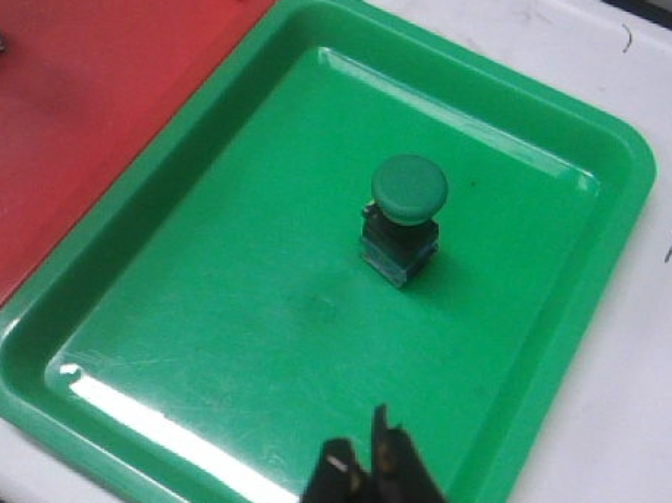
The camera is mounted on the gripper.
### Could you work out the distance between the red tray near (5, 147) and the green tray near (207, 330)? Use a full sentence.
The estimated distance from the green tray near (207, 330) to the red tray near (5, 147) is 17.1 centimeters.

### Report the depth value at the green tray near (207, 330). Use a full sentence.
The image puts the green tray near (207, 330) at a depth of 39.1 centimeters.

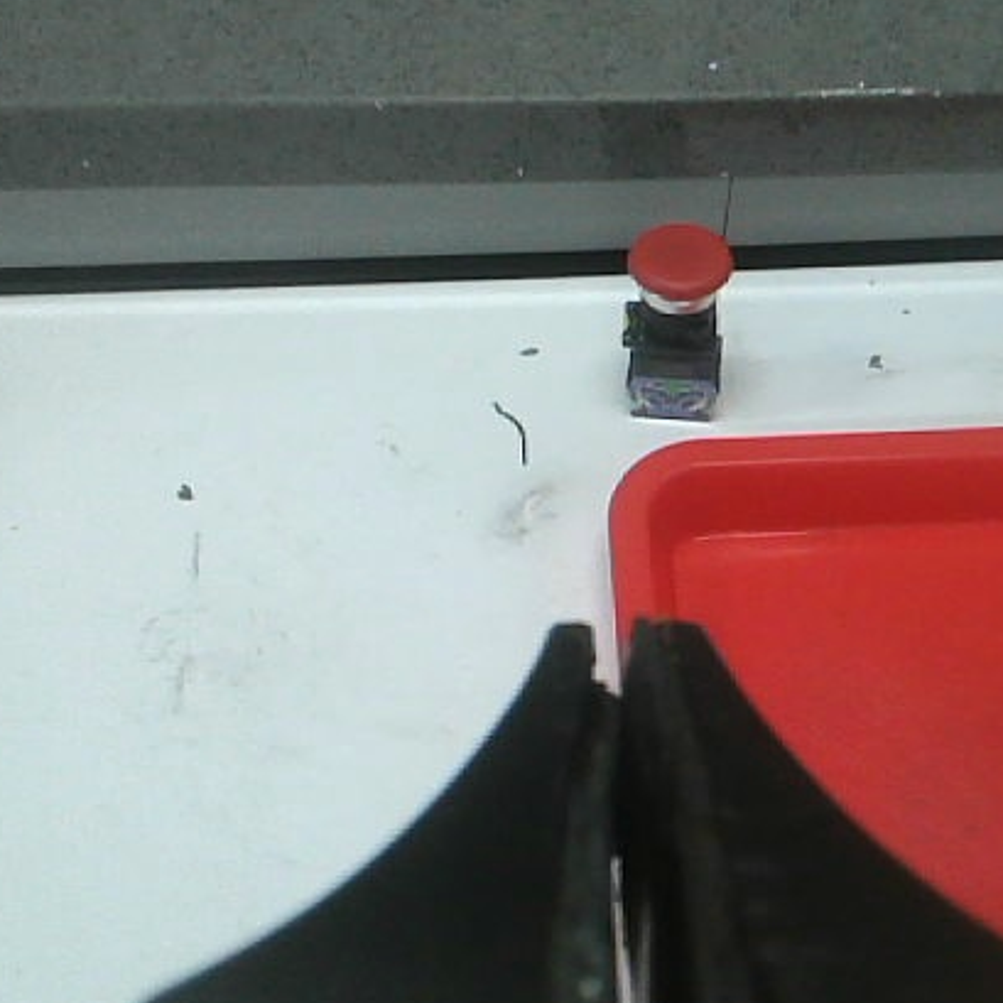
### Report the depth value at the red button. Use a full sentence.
The image puts the red button at a depth of 43.5 centimeters.

